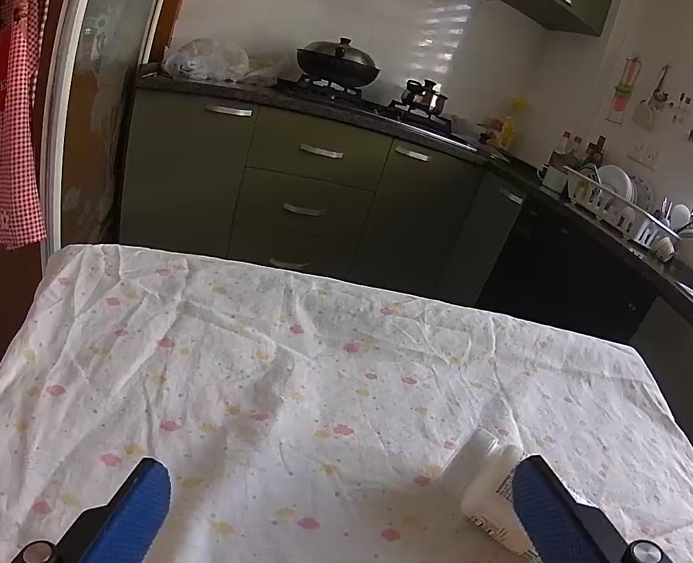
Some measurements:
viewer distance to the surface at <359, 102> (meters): 1.5
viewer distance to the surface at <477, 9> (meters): 1.7
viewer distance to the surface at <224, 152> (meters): 1.3
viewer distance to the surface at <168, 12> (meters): 1.4
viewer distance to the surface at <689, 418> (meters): 0.7
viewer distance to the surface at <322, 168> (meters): 1.4
